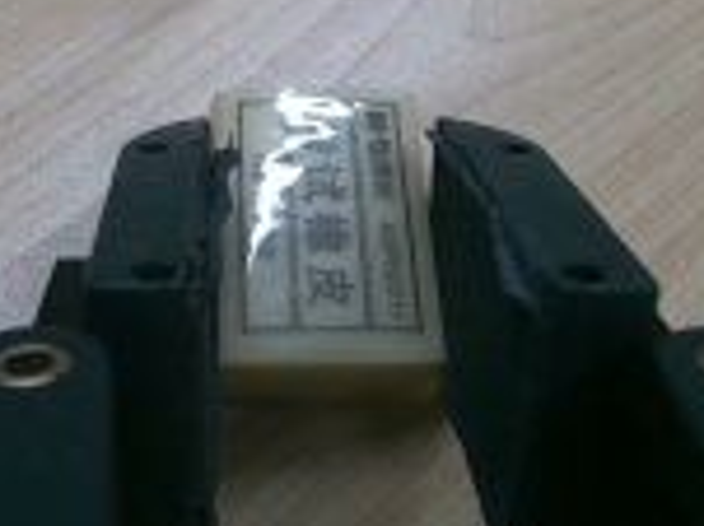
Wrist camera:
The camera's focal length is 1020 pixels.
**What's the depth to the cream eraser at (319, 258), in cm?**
approx. 8.9 cm

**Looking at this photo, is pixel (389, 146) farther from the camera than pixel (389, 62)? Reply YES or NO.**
NO

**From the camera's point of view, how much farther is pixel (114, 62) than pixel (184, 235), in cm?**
approx. 4.8 cm

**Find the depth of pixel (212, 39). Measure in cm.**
approx. 13.0 cm

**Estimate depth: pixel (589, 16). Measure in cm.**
approx. 14.0 cm

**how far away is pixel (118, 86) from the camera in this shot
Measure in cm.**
approx. 12.5 cm

